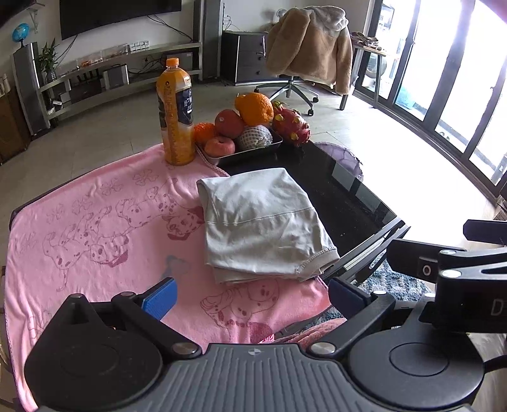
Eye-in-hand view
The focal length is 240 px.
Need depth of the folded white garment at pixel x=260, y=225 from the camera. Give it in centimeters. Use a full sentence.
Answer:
From the viewpoint of this photo, the folded white garment at pixel x=260, y=225 is 42.8 centimeters away.
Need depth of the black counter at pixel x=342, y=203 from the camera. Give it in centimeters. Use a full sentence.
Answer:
From the viewpoint of this photo, the black counter at pixel x=342, y=203 is 58.9 centimeters away.
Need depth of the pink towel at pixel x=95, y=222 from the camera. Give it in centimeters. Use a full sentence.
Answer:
From the viewpoint of this photo, the pink towel at pixel x=95, y=222 is 48.1 centimeters away.
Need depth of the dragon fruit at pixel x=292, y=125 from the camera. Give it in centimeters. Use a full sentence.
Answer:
From the viewpoint of this photo, the dragon fruit at pixel x=292, y=125 is 67.9 centimeters away.
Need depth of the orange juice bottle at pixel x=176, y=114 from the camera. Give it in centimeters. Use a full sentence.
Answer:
From the viewpoint of this photo, the orange juice bottle at pixel x=176, y=114 is 51.6 centimeters away.
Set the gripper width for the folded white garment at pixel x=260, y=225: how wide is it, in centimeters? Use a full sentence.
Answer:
For the folded white garment at pixel x=260, y=225, the width is 22.0 centimeters.
